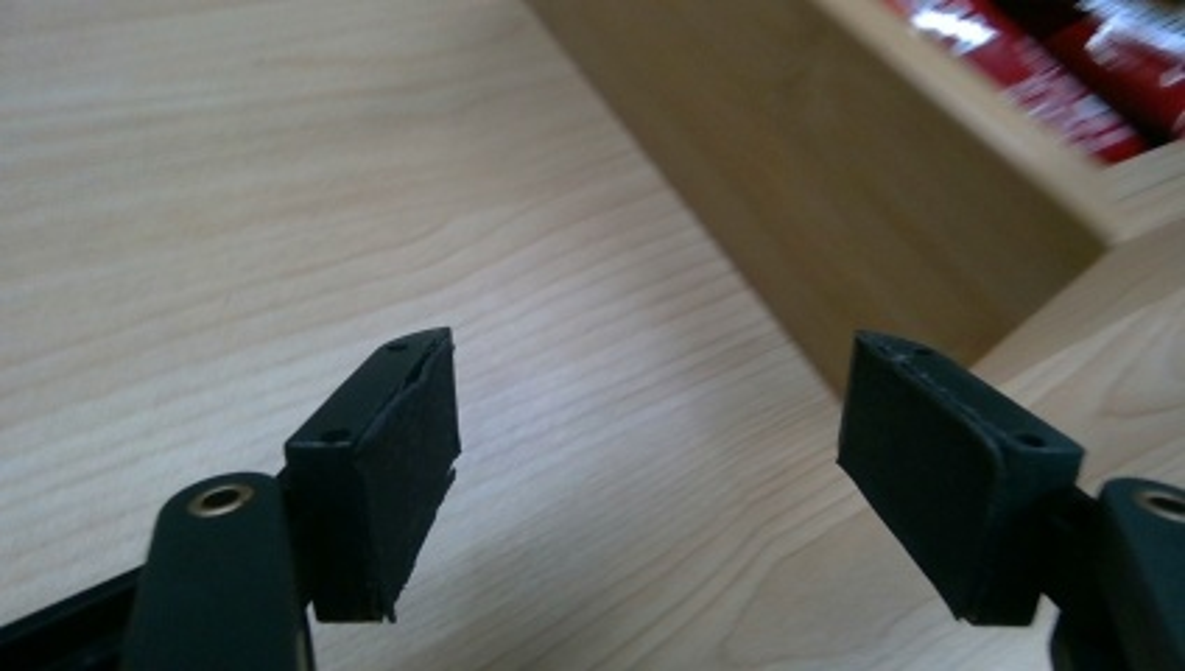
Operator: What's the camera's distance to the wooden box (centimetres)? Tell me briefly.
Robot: The wooden box sits 12.7cm from the camera.
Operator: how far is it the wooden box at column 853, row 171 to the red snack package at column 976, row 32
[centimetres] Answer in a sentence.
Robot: The straight-line distance between the wooden box at column 853, row 171 and the red snack package at column 976, row 32 is 3.4cm.
